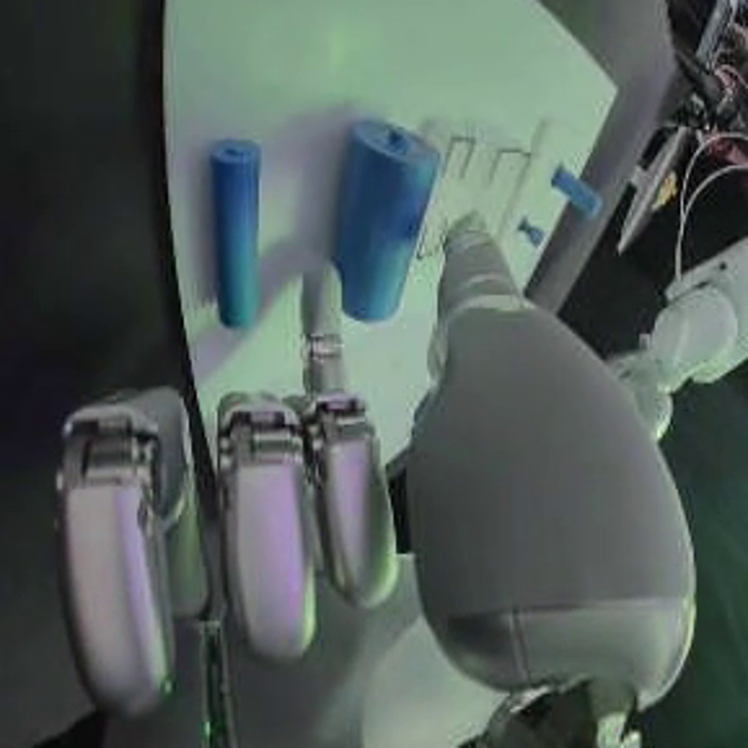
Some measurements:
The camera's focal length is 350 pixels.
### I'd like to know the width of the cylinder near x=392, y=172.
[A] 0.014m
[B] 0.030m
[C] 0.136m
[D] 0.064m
[B]

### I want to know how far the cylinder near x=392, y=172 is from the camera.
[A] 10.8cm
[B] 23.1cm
[A]

